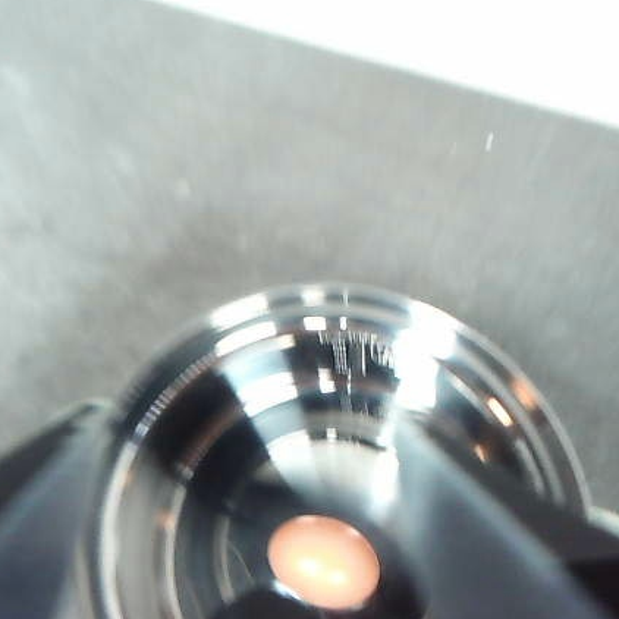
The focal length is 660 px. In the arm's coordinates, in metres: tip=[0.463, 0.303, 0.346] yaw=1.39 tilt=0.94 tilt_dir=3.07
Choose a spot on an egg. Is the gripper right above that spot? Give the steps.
Egg: pixel (321, 561)
Going straight down, the gripper lands at: (321, 609)
Gap right in the image ≈ 0.001 m
Gap up in the image ≈ 0.026 m
Image right, in the arm's axes = (cos(yaw), sin(yaw)) = (cos(1.39), sin(1.39)) = (0.180, 0.984)
Image up, in the arm's axes = (-sin(yaw), cos(yaw)) = (-0.984, 0.180)
Move = gap right × image right + gap up × image up = 0.001 × (0.180, 0.984) + 0.026 × (-0.984, 0.180) = (-0.025, 0.006) m
New position = tip + move = (0.463, 0.303) + (-0.025, 0.006) = (0.438, 0.309) m
Distance to move = √((-0.025)² + 0.006²) = 0.026 m
Lined up (within 0.02 m)? 0.026 ≥ 0.02, so no
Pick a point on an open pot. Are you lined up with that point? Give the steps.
Open pot: pixel (348, 443)
Going straight down, the gripper lands at: (321, 609)
Gap right in the image ≈ 0.021 m
Gap up in the image ≈ 0.096 m
Image right, in the arm's axes = (cos(yaw), sin(yaw)) = (cos(1.39), sin(1.39)) = (0.180, 0.984)
Image up, in the arm's axes = (-sin(yaw), cos(yaw)) = (-0.984, 0.180)
Move = gap right × image right + gap up × image up = 0.021 × (0.180, 0.984) + 0.096 × (-0.984, 0.180) = (-0.091, 0.038) m
New position = tip + move = (0.463, 0.303) + (-0.091, 0.038) = (0.372, 0.341) m
Distance to move = √((-0.091)² + 0.038²) = 0.099 m
Lined up (within 0.02 m)? 0.099 ≥ 0.02, so no
